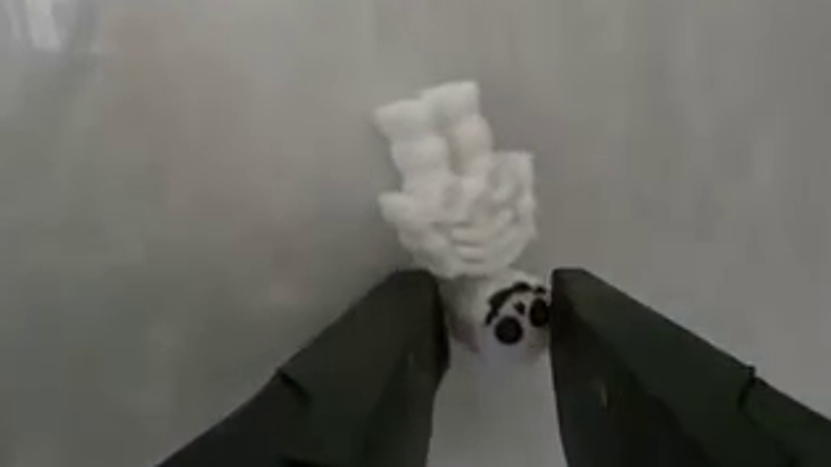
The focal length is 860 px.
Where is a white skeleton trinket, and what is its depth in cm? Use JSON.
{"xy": [457, 204], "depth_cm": 11.8}
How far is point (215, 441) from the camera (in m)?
0.064
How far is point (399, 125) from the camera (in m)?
0.114
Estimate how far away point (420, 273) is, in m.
0.107
